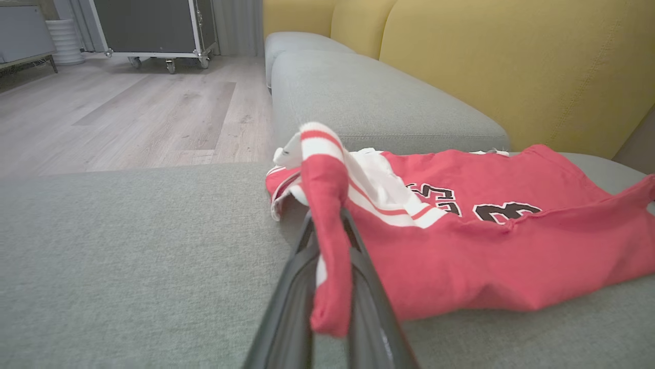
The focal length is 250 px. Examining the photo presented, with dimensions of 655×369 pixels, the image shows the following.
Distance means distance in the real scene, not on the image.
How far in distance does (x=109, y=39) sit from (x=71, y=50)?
2.170 ft

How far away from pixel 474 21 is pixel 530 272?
0.908 meters

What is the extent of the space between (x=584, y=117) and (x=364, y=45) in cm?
130.6

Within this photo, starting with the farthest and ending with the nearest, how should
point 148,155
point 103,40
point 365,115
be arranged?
1. point 103,40
2. point 148,155
3. point 365,115

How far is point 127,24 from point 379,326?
2639mm

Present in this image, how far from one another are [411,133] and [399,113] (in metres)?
0.065

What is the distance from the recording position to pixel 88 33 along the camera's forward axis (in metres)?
2.479

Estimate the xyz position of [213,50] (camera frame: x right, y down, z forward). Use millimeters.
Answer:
(-1315, -1669, 2825)

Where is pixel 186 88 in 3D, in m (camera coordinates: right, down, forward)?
(-1.004, -0.764, 1.746)

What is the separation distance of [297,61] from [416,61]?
0.511 m

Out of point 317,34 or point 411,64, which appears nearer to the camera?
point 411,64

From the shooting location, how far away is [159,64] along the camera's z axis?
2.302 metres

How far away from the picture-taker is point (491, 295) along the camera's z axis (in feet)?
0.433

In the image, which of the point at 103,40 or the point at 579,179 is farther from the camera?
the point at 103,40

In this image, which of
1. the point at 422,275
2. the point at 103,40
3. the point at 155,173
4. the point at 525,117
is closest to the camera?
the point at 422,275

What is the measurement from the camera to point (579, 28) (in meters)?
0.499

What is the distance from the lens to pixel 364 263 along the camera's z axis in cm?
7.3

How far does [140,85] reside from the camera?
1.726 metres

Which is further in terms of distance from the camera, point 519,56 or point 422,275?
point 519,56

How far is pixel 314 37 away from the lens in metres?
2.013

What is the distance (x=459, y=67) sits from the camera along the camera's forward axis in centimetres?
82.4

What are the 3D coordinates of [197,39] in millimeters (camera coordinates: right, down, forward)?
(-1032, -1249, 1943)

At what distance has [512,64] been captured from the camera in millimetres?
644
